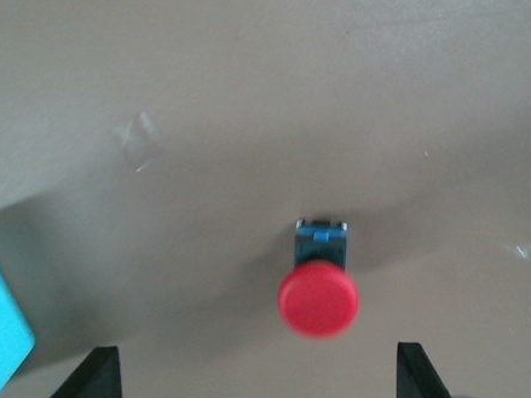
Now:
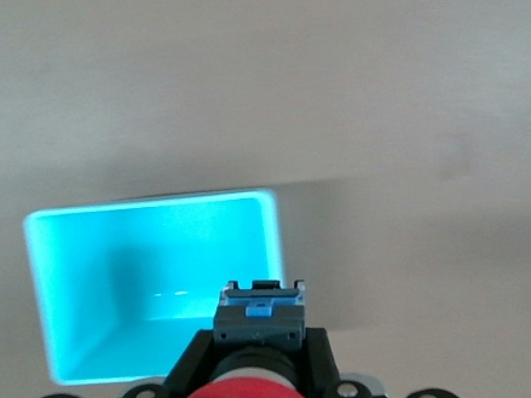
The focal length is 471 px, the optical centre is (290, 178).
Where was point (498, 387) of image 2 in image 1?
[280, 366]
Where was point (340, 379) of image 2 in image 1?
on the gripper
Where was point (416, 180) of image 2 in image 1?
[112, 178]
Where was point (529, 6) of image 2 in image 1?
out of view
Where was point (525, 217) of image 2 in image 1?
[239, 184]
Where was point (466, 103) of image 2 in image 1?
[131, 80]
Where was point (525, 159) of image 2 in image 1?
[216, 122]
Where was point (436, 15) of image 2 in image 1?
out of view
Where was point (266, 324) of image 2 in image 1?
moved
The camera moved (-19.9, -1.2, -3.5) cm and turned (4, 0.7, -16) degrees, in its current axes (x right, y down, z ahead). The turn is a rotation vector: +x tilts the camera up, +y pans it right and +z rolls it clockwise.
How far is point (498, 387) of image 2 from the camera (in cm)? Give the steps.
Same point in image 1: (280, 366)
Lens distortion: small
Without the rotation = (280, 366) rotated by (-4, -0.7, 16) degrees = (216, 394)
Parallax in x = 216 - 498 = -282 px
Pixels from centre = 216 - 290 = -74 px
Depth = (focal length · move right - pixels from centre · move ahead) / parallax = (471 · (-19.9) - (-74) · (-3.5)) / (-282) = (-9372.9 - 259) / (-282) = -9631.9 / (-282) = 34.2 cm
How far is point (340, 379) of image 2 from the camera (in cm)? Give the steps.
Same point in image 1: it moves with the camera, so can't triangulate
Estimated depth ≈ 12.7 cm
